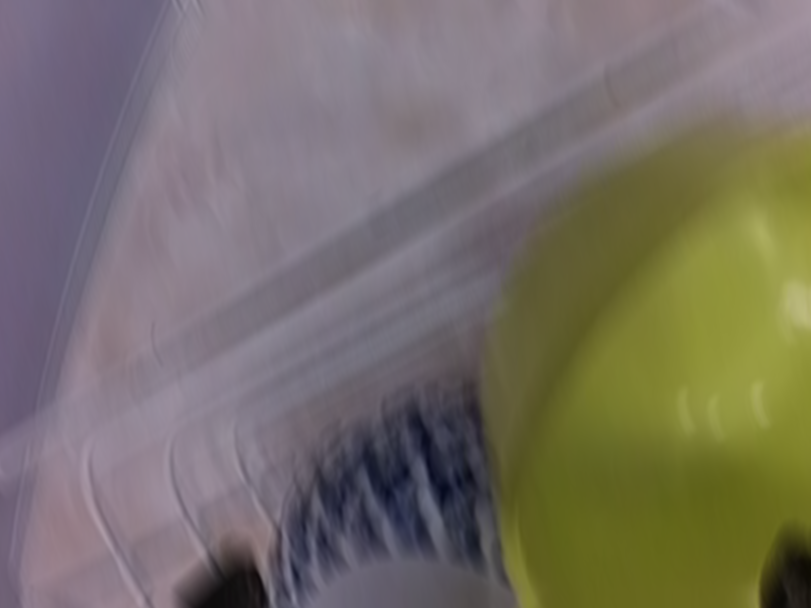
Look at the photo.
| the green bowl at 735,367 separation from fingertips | 3.3 inches. |
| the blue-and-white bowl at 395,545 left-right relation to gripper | Left. |
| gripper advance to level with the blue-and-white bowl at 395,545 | 1.6 inches. |
